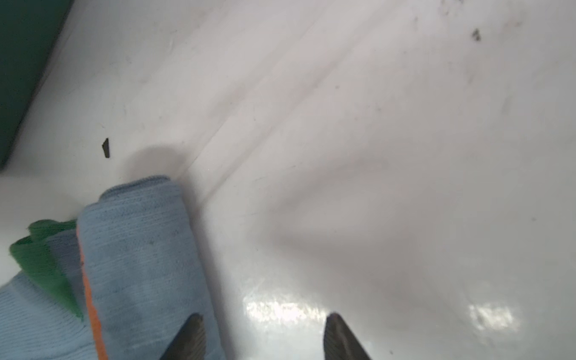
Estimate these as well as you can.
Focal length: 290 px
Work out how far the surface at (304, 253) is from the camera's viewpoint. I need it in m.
0.123 metres
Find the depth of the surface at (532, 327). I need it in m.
0.103 metres
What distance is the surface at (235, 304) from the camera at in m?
0.136 metres
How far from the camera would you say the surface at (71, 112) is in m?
0.156 metres
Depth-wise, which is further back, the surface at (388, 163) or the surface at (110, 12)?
The surface at (110, 12)
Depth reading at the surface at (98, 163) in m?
0.153 metres
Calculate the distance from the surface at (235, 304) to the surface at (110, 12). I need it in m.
0.154 metres
